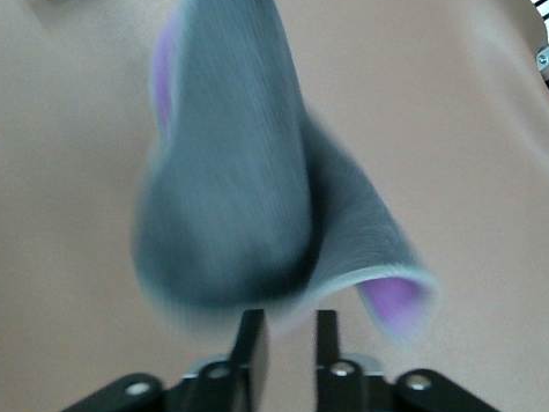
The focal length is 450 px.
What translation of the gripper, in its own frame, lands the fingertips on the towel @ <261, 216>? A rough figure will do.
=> Shift 1 cm to the left, 4 cm up and 2 cm forward.
